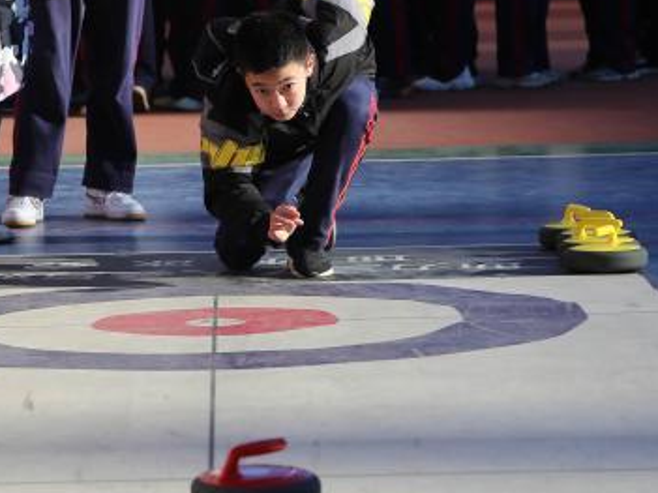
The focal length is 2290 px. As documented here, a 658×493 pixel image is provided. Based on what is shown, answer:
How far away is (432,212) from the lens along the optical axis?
28.5 feet

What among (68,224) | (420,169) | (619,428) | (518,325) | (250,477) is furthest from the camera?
(420,169)

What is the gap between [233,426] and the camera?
5.03m

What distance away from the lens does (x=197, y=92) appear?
43.3ft

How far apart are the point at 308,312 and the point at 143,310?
19.0 inches

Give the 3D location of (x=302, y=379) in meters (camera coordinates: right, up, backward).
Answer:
(-0.06, -0.32, -5.52)

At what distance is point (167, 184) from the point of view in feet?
31.7

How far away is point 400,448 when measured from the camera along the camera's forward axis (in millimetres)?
4784

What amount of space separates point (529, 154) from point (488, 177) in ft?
2.61

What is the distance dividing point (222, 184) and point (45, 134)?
1269 mm

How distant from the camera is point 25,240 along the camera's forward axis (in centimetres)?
809

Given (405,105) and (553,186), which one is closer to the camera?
(553,186)

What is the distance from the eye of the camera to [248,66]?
261 inches

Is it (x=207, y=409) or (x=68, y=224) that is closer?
(x=207, y=409)

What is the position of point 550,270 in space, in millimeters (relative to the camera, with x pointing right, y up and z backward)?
(689, -76, -7181)

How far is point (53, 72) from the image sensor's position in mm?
8007

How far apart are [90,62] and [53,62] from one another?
31 cm

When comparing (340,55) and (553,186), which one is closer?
(340,55)

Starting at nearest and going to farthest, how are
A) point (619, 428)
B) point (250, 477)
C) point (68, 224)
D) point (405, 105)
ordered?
point (250, 477) < point (619, 428) < point (68, 224) < point (405, 105)

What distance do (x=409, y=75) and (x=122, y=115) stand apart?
5445mm

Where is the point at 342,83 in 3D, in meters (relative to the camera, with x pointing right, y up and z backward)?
(0.04, 0.51, -7.17)

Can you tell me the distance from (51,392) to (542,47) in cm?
929

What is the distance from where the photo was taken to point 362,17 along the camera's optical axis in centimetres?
721
